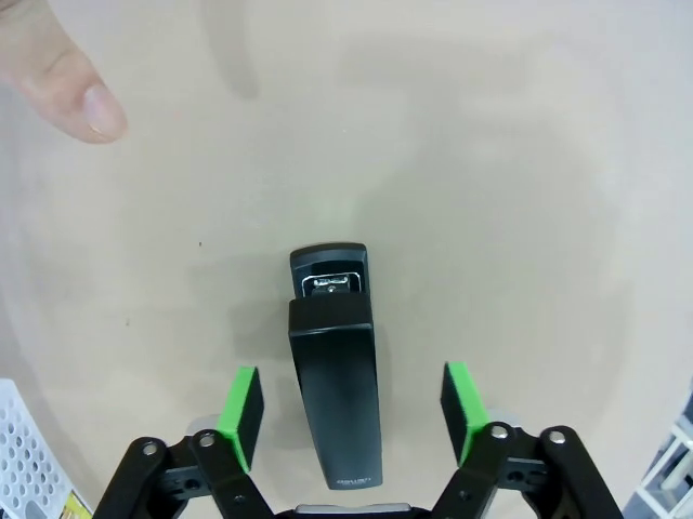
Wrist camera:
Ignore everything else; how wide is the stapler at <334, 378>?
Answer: About 26 mm.
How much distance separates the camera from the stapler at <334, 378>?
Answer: About 129 mm.
